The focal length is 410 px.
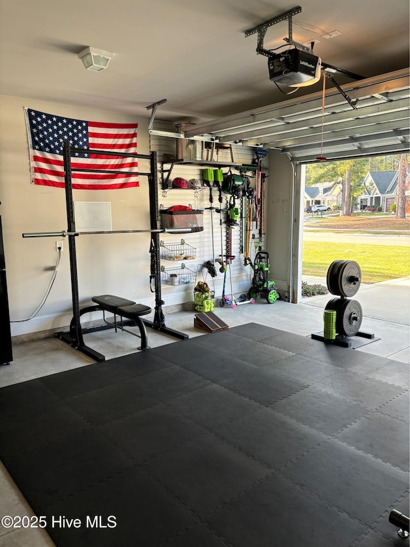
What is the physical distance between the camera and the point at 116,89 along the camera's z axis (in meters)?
4.97

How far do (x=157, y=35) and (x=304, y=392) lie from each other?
3528 mm

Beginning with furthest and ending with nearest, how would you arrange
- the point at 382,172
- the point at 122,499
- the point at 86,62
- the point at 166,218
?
the point at 382,172
the point at 166,218
the point at 86,62
the point at 122,499

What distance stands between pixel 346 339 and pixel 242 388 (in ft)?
6.95

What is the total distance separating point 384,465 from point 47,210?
5.02m

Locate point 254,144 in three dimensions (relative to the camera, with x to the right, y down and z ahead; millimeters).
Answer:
(812, -2105, 6641)

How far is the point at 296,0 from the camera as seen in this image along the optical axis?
290 cm

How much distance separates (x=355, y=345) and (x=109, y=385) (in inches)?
126

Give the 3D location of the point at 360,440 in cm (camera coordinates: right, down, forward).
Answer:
(122, 130, 317)

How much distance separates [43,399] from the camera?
393 centimetres

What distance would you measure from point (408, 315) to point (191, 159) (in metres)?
4.52

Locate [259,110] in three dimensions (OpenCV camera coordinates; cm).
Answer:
(67, -201, 501)

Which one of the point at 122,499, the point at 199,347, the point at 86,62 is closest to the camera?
the point at 122,499

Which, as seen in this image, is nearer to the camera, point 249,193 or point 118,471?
point 118,471

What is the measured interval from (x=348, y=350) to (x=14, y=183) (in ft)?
16.0

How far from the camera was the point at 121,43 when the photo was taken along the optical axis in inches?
143

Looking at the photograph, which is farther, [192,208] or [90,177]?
[192,208]

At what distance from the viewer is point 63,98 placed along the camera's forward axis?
17.7 feet

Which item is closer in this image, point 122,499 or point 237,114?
point 122,499

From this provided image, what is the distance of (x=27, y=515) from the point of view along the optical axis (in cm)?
246

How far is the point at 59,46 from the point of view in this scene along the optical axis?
3.67 meters

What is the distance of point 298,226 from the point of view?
25.6 feet

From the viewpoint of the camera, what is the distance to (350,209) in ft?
40.3
